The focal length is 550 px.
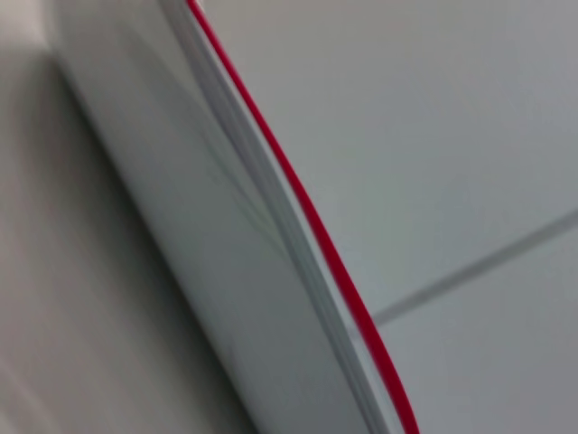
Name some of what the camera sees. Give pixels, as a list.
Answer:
- bag [199, 235]
- zipper [324, 249]

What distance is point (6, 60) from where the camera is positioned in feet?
1.05
